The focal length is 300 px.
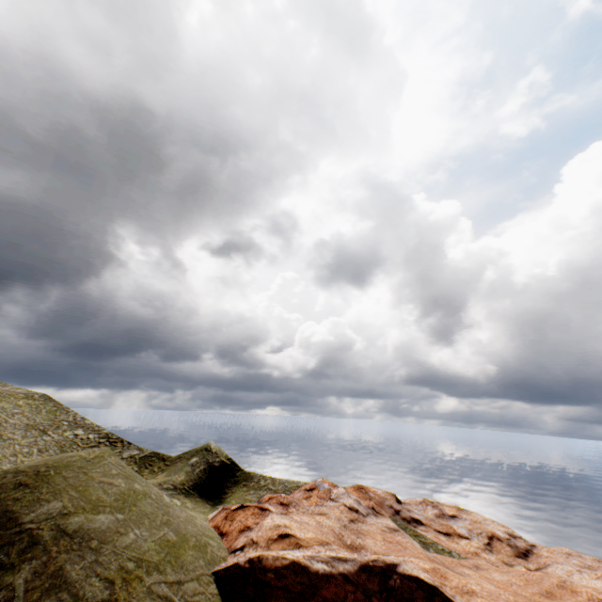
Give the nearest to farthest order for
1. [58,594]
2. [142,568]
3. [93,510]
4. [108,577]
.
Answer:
[58,594]
[108,577]
[142,568]
[93,510]

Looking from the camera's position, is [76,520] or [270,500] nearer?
[76,520]

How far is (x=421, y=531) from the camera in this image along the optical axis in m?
30.1

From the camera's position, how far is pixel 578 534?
65.1 m

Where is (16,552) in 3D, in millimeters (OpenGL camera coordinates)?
(-10930, -9666, -11562)

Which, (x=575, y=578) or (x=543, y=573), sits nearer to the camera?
(x=543, y=573)

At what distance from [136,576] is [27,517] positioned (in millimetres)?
5243

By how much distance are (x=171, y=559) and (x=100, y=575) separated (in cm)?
344

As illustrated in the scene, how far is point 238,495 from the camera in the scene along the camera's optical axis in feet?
104

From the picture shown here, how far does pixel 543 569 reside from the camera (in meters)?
29.4

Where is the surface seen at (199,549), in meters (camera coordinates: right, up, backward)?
(-5.46, -13.43, -16.25)

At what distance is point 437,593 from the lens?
14.8m

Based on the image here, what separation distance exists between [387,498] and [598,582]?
60.6 feet

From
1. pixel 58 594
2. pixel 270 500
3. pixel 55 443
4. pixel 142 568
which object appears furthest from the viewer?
pixel 55 443

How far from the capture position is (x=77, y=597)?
431 inches

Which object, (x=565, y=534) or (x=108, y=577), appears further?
(x=565, y=534)

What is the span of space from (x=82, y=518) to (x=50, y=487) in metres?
2.46

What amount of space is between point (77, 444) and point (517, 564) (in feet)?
166

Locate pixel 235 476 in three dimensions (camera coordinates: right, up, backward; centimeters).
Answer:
(-745, -2000, -3431)

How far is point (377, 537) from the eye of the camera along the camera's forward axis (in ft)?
75.0

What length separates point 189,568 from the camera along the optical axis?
48.0 feet

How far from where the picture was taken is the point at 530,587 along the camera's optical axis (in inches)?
930

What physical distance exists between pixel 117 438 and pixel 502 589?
1734 inches
